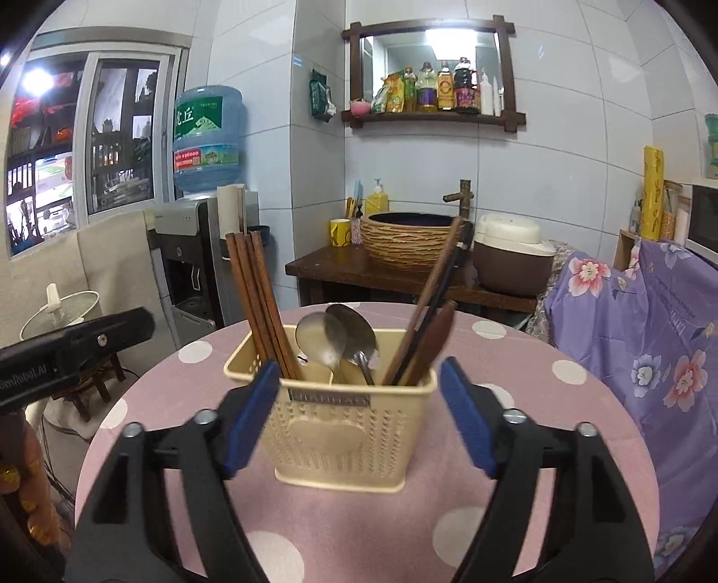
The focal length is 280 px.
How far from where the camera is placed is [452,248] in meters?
0.205

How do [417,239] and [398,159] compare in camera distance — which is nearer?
[417,239]

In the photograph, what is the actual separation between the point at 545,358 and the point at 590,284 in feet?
1.082

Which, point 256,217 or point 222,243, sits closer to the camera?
point 222,243

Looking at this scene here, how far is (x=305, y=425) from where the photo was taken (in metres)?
0.177

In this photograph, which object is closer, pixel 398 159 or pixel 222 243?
pixel 222 243

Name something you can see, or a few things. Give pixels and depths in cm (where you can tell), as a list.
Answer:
- holder (346, 417): 17.1 cm
- pink desk (598, 403)

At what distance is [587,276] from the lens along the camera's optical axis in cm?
54.3

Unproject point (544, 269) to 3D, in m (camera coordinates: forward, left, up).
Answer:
(0.585, -0.468, 0.050)

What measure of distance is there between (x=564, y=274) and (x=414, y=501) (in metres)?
0.699

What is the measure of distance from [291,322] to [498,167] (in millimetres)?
965

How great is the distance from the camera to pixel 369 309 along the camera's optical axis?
1.939 feet

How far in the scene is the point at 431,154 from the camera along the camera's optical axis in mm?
1015

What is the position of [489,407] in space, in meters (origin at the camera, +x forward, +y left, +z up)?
(0.075, -0.042, -0.038)

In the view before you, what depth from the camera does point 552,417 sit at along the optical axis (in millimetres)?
276

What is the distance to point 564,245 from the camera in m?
0.807

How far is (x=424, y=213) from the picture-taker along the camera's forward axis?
1044 mm

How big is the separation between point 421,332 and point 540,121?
1124 millimetres
